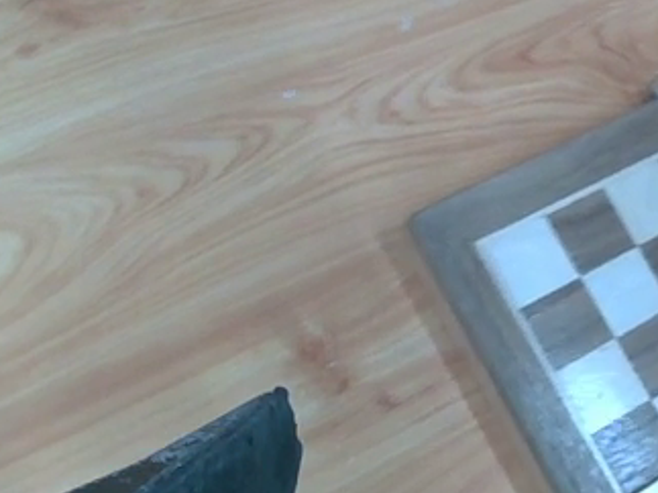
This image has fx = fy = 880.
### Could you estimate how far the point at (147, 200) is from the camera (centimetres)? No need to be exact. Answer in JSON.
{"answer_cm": 39}

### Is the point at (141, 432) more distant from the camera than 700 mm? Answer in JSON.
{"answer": false}

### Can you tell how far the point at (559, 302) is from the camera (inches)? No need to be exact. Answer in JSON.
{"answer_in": 14}

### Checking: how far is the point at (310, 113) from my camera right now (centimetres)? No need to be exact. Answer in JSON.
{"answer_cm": 40}

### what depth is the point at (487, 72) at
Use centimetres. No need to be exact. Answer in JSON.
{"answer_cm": 41}

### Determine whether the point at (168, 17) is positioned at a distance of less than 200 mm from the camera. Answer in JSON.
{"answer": false}

